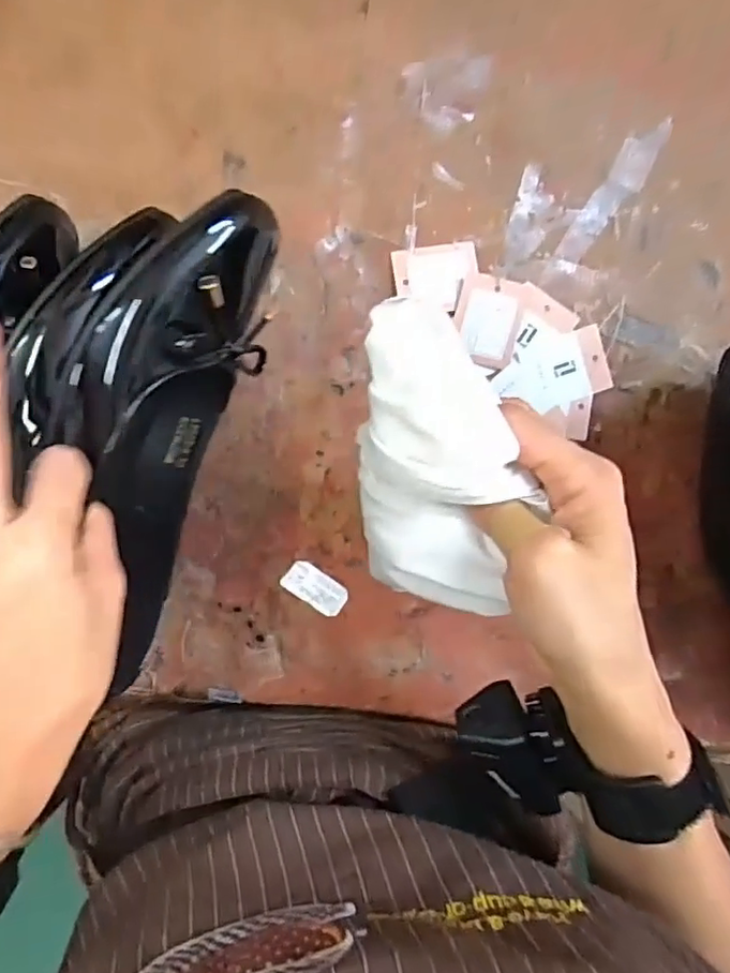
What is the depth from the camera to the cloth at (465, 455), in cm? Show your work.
Opposite edges: (439, 306), (439, 604)
Real size across the line of sight: about 12.3 cm
Size in the image = 604 - 306 = 298 px
Focal length: about 650 px
Distance from the camera = focal length * real size / size in the image = 650 * 12.3 / 298 = 26.8 cm
